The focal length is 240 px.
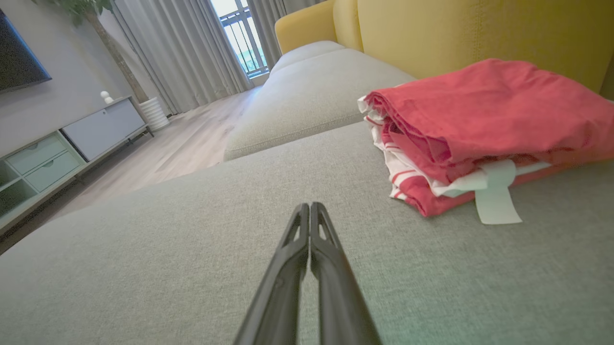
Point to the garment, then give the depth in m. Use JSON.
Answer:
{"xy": [480, 124], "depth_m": 0.161}

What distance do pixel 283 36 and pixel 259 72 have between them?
48.56 inches

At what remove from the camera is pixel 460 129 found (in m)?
0.163

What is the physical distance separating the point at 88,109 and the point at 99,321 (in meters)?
3.217

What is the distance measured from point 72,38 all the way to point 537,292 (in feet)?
12.664

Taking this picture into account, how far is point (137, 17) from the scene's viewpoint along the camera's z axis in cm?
299.2

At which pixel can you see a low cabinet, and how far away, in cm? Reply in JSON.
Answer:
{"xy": [72, 139], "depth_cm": 185.9}

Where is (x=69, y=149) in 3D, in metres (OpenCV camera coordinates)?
(-1.927, -0.339, 1.835)

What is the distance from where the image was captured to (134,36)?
10.176 ft

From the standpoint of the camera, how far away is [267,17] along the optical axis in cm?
303.5

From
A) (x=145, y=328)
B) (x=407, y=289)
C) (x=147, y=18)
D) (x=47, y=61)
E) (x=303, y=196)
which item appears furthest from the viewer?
(x=147, y=18)

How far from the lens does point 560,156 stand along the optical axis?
15.7 cm

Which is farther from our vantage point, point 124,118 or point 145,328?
point 124,118

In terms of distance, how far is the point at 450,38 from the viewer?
0.475 meters

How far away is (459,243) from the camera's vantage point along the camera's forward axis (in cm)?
15.9

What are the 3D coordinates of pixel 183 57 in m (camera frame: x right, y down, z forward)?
(-1.742, -1.898, 3.279)

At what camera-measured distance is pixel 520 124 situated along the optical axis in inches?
5.95

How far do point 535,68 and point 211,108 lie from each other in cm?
347.1

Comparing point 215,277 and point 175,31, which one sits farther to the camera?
point 175,31
